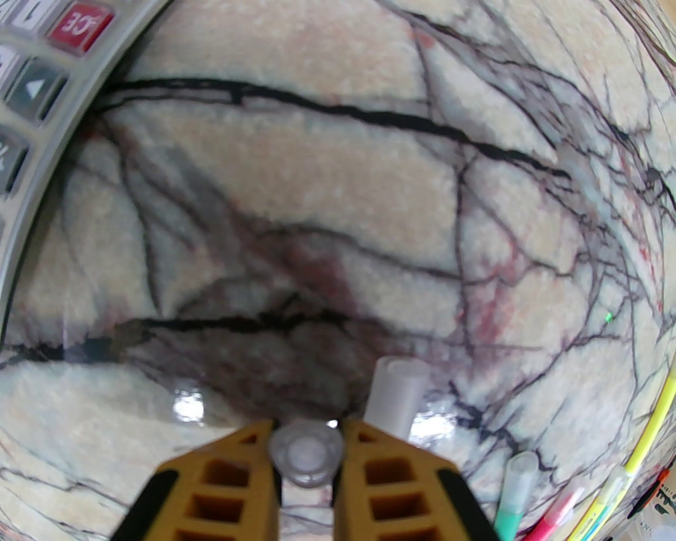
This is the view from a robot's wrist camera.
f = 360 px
Is the point at (494, 253) set back farther from the camera than the pen cap @ (305, 458)?
[1] No
[2] Yes
2
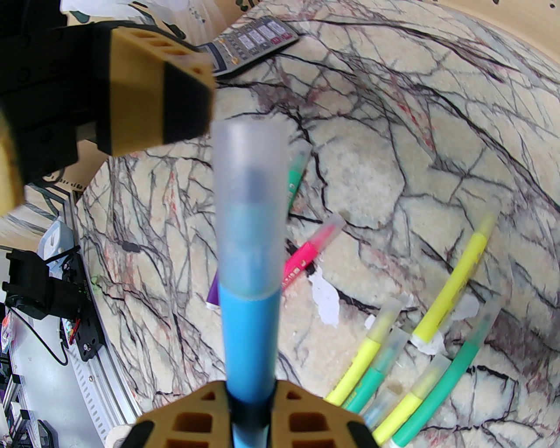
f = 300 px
Is the blue pen @ (249, 332) set back farther from the camera than the point at (419, 421)?
[1] No
[2] Yes
1
